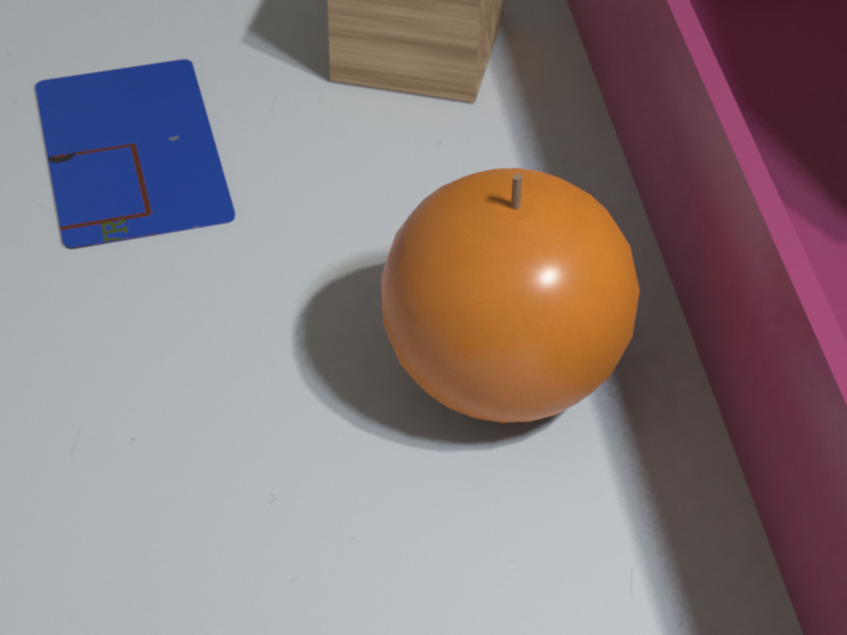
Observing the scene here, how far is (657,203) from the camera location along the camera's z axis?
516mm

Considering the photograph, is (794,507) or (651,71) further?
(651,71)

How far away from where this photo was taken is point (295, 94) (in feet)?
1.871

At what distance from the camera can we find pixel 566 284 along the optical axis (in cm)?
42.7

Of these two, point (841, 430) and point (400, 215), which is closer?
point (841, 430)

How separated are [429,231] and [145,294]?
0.108 m

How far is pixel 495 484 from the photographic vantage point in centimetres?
45.3

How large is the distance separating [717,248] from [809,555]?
9.2 centimetres

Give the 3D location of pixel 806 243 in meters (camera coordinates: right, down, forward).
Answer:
(0.118, -0.023, 0.518)

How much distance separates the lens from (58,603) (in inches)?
16.72

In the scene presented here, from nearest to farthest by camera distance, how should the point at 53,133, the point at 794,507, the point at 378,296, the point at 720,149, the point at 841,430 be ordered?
the point at 841,430
the point at 794,507
the point at 720,149
the point at 378,296
the point at 53,133

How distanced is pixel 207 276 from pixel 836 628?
216 millimetres

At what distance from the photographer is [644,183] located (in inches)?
20.80

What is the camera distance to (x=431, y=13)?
54.5cm

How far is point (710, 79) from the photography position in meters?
0.457

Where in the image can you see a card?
(131, 154)

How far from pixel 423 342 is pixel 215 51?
194 mm

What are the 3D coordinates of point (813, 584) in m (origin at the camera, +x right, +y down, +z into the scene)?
(0.095, 0.065, 0.410)
